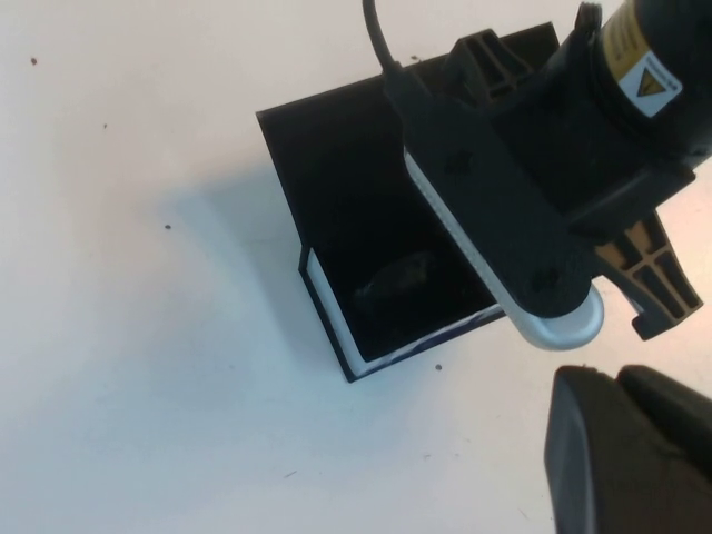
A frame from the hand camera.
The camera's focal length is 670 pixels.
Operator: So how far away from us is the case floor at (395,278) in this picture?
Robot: The depth of the case floor at (395,278) is 32.6 cm.
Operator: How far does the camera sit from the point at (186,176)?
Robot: In this image, the depth of the point at (186,176) is roughly 38.2 cm.
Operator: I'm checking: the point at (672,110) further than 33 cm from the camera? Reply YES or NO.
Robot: NO
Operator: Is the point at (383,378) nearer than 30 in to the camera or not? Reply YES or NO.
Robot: YES
